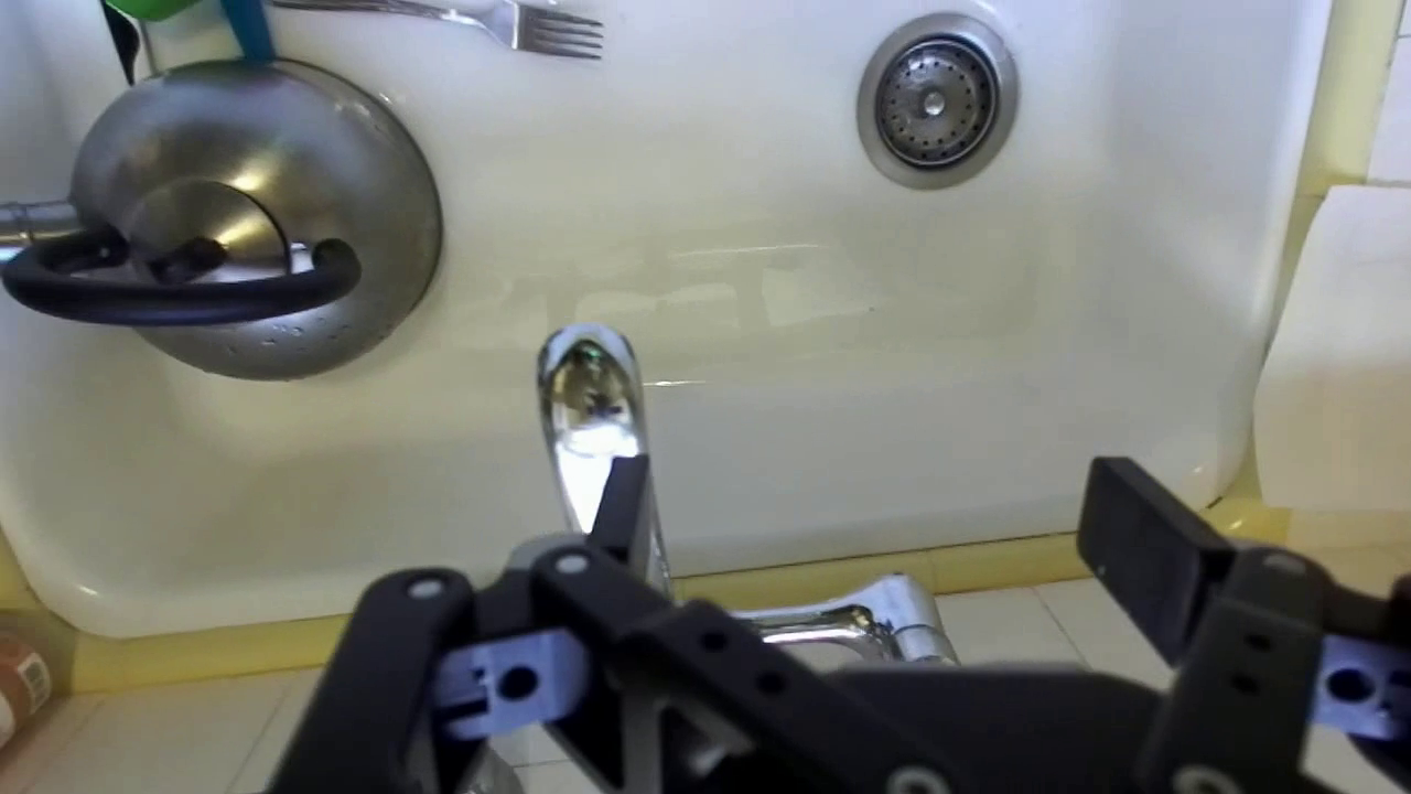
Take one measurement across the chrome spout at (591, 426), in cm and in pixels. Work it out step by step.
True span ≈ 2.6 cm
Endpoints: (545, 434), (644, 419)
Span in pixels = sqrt((644 - 545)^2 + (434 - 419)^2) = 100 px
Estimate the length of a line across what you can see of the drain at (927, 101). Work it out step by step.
True span ≈ 10.8 cm
Endpoints: (859, 101), (1015, 101)
Span in pixels = 1015 - 859 = 156 px
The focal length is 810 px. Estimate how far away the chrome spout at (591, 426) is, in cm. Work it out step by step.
Depth = focal length * true span / span in pixels = 810 * 2.6 / 100 = 21.1 cm
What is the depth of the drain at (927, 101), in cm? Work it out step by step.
Depth = focal length * true span / span in pixels = 810 * 10.8 / 156 = 56.1 cm
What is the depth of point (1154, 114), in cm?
50.5
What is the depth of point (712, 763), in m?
0.084
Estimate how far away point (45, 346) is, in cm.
47.2
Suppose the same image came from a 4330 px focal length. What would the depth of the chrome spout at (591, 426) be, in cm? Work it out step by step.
Depth = focal length * true span / span in pixels = 4330 * 2.6 / 100 = 112.6 cm
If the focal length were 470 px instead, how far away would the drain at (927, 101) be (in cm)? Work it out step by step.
Depth = focal length * true span / span in pixels = 470 * 10.8 / 156 = 32.5 cm
